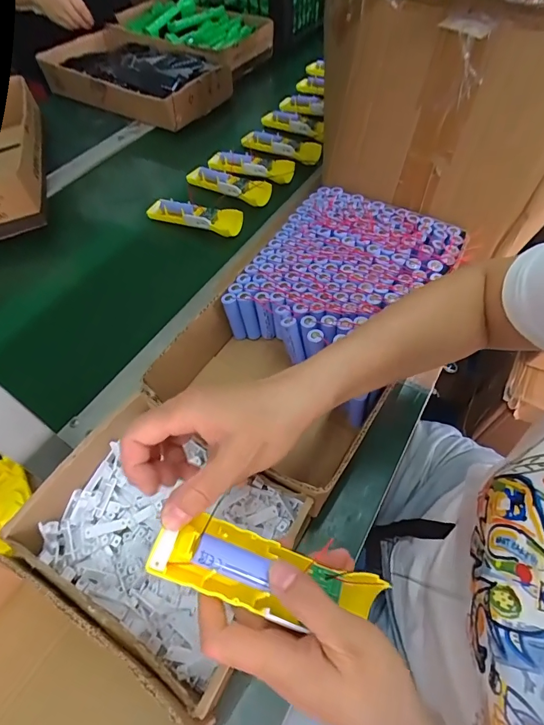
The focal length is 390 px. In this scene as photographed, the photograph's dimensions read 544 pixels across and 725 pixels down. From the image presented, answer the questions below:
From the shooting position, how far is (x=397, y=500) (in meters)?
0.554

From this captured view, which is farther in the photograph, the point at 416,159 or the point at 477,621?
the point at 416,159

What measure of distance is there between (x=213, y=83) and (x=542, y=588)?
0.915 meters

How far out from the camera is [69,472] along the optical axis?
35.9 cm

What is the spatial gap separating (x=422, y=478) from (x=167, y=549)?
42.5 cm

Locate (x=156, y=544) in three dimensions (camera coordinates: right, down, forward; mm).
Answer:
(-70, 111, 238)

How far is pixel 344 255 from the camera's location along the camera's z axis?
496 millimetres

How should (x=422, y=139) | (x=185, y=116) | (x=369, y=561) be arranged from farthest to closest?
1. (x=185, y=116)
2. (x=369, y=561)
3. (x=422, y=139)

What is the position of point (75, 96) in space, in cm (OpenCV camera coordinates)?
(-42.2, -57.2, 84.1)

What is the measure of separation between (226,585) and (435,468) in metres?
0.411

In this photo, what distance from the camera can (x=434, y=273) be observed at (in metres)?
0.471

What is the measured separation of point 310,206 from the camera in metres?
0.543

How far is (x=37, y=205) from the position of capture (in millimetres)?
616

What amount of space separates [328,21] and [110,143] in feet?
1.517

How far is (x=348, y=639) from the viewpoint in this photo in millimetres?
219

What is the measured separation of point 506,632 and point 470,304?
23.2 cm

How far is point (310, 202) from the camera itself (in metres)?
0.549

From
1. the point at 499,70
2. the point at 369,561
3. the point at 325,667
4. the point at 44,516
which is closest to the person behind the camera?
the point at 325,667

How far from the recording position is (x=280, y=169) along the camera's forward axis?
0.682m

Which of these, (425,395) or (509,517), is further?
(425,395)

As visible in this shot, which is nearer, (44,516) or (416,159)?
(44,516)

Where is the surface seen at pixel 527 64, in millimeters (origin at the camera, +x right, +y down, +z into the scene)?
(244, -285, 375)

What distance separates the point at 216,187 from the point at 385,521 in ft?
1.944
